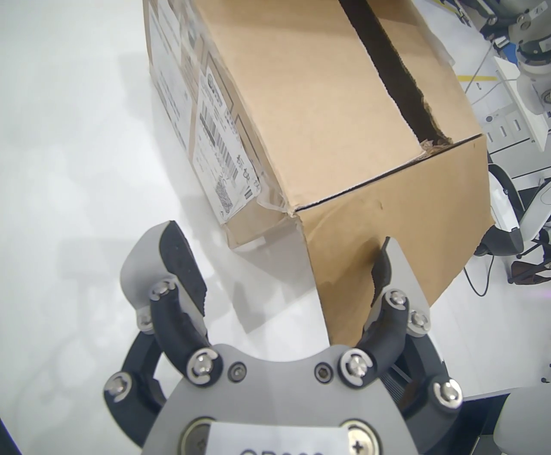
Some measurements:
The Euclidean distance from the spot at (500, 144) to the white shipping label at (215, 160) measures 126.5 inches.
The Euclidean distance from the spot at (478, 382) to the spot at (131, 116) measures 32.9 inches.
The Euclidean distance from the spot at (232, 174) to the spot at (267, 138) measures 2.0 inches.
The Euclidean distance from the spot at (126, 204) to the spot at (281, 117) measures 7.4 inches.
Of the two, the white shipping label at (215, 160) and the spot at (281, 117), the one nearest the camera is the spot at (281, 117).
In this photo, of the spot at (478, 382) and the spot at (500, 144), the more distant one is the spot at (500, 144).
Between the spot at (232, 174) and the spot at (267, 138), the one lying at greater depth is the spot at (232, 174).
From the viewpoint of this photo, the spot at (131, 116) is 8.6 inches away.
